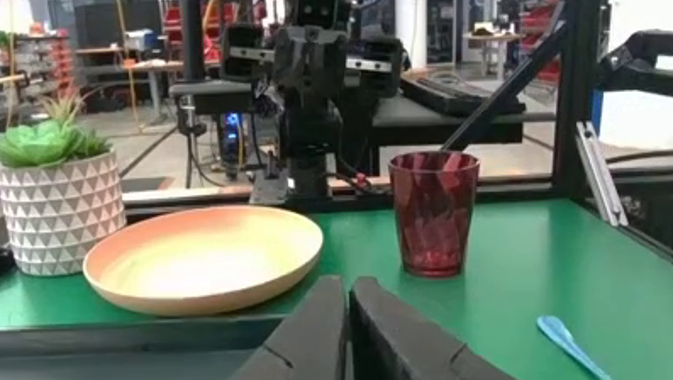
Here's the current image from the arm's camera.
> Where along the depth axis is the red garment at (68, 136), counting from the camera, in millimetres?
not in frame
